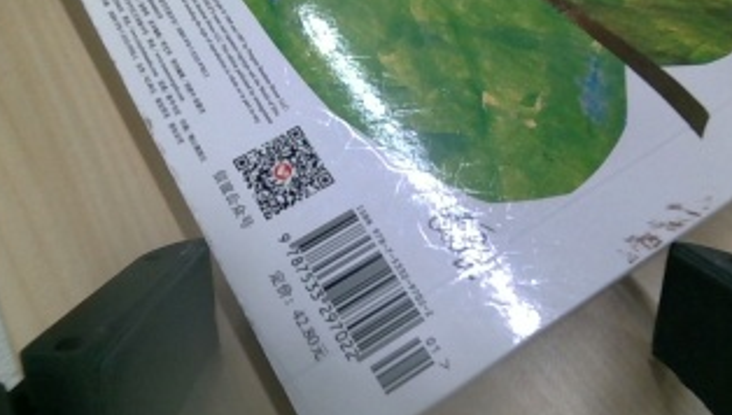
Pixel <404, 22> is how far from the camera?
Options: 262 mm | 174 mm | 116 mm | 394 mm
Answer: 116 mm
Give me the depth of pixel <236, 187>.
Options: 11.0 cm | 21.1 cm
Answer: 11.0 cm
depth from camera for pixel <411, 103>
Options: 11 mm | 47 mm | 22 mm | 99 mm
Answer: 99 mm
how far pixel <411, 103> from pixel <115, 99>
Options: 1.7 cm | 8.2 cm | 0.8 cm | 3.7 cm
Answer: 8.2 cm
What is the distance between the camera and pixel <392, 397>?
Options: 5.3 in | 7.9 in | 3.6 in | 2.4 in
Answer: 3.6 in
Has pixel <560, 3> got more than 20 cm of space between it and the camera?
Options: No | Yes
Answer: No
